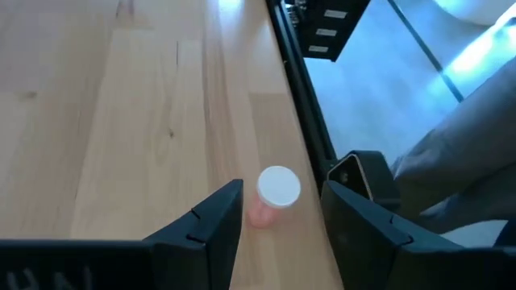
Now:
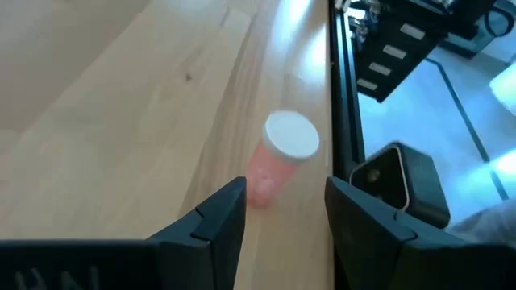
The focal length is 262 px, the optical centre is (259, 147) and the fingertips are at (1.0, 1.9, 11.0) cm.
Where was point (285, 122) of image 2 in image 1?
[272, 177]
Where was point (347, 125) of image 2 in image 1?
[312, 123]
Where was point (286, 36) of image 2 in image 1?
[236, 47]
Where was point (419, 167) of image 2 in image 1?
[374, 168]
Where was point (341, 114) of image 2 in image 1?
[304, 110]
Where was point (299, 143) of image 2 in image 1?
[287, 194]
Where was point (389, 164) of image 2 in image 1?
[352, 169]
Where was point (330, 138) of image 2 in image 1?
[301, 138]
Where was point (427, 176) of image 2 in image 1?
[381, 173]
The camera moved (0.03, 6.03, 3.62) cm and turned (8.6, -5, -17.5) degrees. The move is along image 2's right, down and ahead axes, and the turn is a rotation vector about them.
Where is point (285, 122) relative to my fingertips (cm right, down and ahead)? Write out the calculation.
Match in image 1: (272, 177)
Lens distortion: small
Without the rotation = (272, 177) rotated by (-8.6, 5, 17.5) degrees = (279, 224)
Parallax in y = 224 - 122 = 102 px
Pixels from centre = 224 - 147 = 77 px
Depth = (focal length * move down - pixels from centre * move ahead) / parallax = (262 * 6.03 - 77 * 3.62) / 102 = (1579.86 - 278.74) / 102 = 1301.12 / 102 = 12.8 cm
Right of the camera = (x - centre x) * depth / focal length = (285 - 259) * 12.8 / 262 = 1.3 cm
Down from the camera = (y - centre y) * depth / focal length = (122 - 147) * 12.8 / 262 = -1.2 cm
From the fingertips = (right, down, depth) - fingertips = (1.3, -1.2, 12.8) - (1.0, 1.9, 11.0) = (0.3, -3.1, 1.8) cm
Is that point where the fingertips would close? no
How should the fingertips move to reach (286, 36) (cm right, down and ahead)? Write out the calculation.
Match in image 1: (236, 47)
Lens distortion: small
Without the rotation = (236, 47) rotated by (-8.6, 5, 17.5) degrees = (283, 91)
Parallax in y = 91 - 36 = 55 px
Pixels from centre = 91 - 147 = -56 px
Depth = (focal length * move down - pixels from centre * move ahead) / parallax = (262 * 6.03 - (-56) * 3.62) / 55 = (1579.86 - (-202.72)) / 55 = 1782.58 / 55 = 32.4 cm
Right of the camera = (x - centre x) * depth / focal length = (286 - 259) * 32.4 / 262 = 3.3 cm
Down from the camera = (y - centre y) * depth / focal length = (36 - 147) * 32.4 / 262 = -13.7 cm
From the fingertips = (right, down, depth) - fingertips = (3.3, -13.7, 32.4) - (1.0, 1.9, 11.0) = (2.3, -15.6, 21.4) cm
Is that point where the fingertips would close? no
